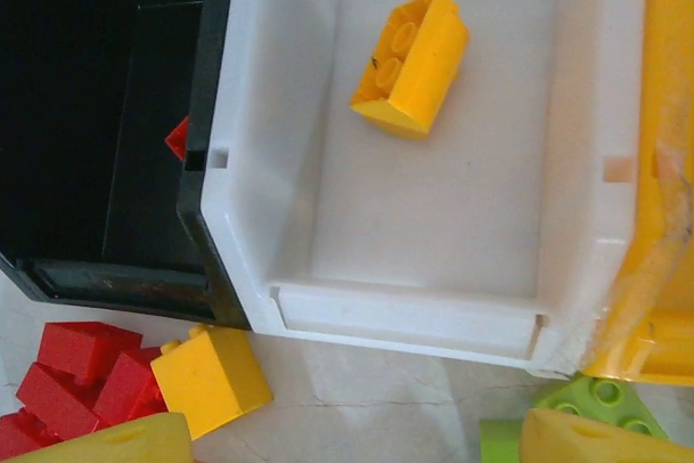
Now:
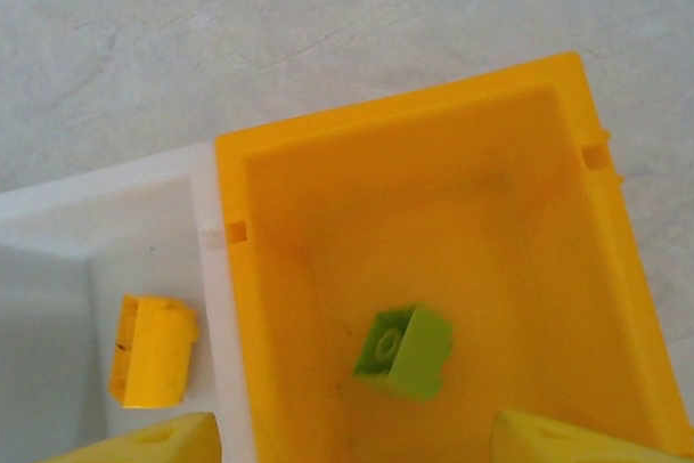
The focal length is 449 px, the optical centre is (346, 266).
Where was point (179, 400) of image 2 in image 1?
[424, 136]
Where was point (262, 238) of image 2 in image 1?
out of view
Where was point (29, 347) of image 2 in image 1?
[299, 22]
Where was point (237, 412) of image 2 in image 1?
[628, 39]
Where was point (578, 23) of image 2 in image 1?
out of view
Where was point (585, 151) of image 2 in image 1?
out of view
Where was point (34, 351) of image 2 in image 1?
[301, 31]
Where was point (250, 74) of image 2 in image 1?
out of view
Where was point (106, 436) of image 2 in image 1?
[321, 170]
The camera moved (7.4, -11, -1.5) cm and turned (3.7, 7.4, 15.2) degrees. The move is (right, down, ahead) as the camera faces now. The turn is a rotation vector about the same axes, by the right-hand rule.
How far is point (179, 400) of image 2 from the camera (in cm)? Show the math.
Match in image 1: (424, 136)
Lens distortion: small
Without the rotation = (424, 136) rotated by (-3.7, -7.4, -15.2) degrees = (333, 160)
Parallax in y = 160 - 400 = -240 px
Pixels from centre = 160 - 266 = -106 px
Depth = (focal length * move down - pixels from centre * move ahead) / parallax = (449 * (-11) - (-106) * (-1.5)) / (-240) = (-4939 - 159) / (-240) = -5098 / (-240) = 21.2 cm
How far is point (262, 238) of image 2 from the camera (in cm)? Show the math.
Match in image 1: out of view, so can't triangulate
Estimated depth ~ 15.2 cm
